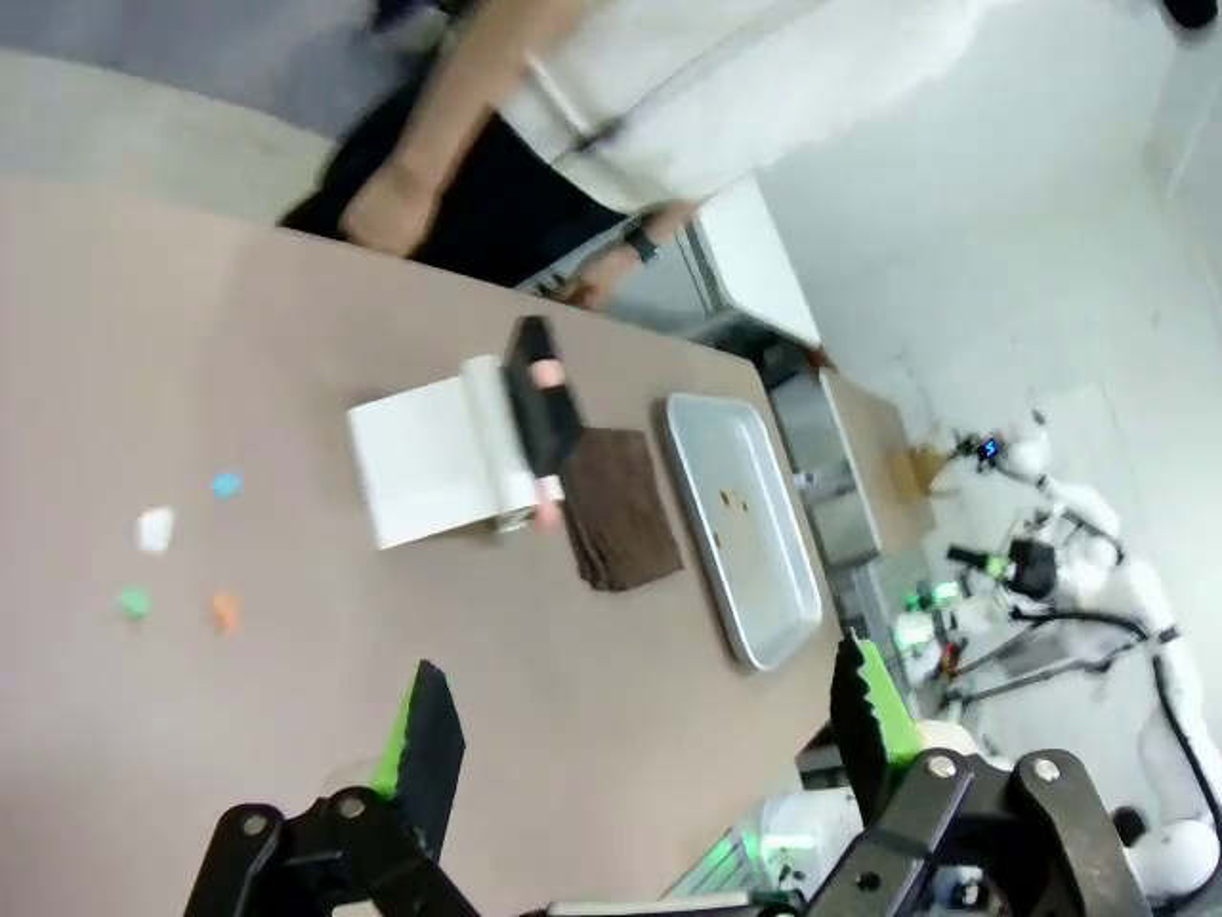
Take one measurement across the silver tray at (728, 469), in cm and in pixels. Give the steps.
Actual size ≈ 37.1 cm
Opposite edges: (705, 397), (786, 658)
Size in pixels = √((786 − 705)² + (658 − 397)²) = 273 px
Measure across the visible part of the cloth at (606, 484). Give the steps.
Actual size ≈ 16.8 cm
Opposite edges: (590, 428), (637, 587)
Size in pixels = √((637 − 590)² + (587 − 428)²) = 166 px
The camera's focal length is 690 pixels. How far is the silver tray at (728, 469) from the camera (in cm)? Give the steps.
Depth = focal length × actual size / size in pixels = 690 × 37.1 / 273 = 93.8 cm
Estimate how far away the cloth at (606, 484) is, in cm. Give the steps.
Depth = focal length × actual size / size in pixels = 690 × 16.8 / 166 = 69.8 cm
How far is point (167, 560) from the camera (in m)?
0.323
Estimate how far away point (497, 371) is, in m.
0.461
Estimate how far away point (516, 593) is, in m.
0.549
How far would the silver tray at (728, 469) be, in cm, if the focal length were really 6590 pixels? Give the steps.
Depth = focal length × actual size / size in pixels = 6590 × 37.1 / 273 = 895.6 cm
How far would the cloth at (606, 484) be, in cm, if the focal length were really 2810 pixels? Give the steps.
Depth = focal length × actual size / size in pixels = 2810 × 16.8 / 166 = 284.4 cm
